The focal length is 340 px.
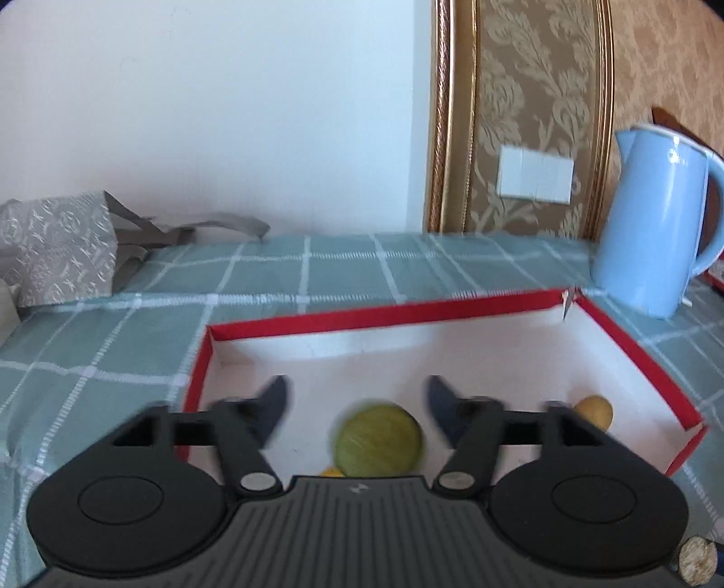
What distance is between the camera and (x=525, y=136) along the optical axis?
49.0 centimetres

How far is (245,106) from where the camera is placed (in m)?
0.500

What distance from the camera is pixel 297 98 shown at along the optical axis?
0.507m

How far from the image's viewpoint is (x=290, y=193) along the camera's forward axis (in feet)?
1.937

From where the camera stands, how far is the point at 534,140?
1.622 ft

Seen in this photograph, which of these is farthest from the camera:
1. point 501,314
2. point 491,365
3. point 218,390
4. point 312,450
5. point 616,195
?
point 616,195

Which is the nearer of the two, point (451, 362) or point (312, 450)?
point (312, 450)

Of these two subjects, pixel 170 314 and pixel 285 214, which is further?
pixel 285 214

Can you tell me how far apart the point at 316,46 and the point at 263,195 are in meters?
0.293

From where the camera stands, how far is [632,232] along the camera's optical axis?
1.005 ft

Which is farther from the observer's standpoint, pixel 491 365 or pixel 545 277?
pixel 545 277

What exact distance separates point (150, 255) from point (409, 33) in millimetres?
567

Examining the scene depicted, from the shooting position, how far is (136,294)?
30.5cm

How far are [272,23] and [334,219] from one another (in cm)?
39.7

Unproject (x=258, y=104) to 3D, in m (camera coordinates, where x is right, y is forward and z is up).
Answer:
(-0.174, 0.501, 0.344)

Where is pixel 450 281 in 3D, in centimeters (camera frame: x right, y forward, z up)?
(10.0, 35.8, 2.1)

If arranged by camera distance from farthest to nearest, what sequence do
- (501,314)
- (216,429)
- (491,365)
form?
(501,314) > (491,365) > (216,429)

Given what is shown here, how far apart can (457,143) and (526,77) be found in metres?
0.195

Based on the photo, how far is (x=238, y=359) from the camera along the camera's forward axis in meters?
0.230

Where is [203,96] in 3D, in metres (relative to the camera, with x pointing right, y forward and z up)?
(-0.275, 0.476, 0.365)

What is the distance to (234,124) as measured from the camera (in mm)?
513

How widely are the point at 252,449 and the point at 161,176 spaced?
640mm

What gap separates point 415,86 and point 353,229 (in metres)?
0.298
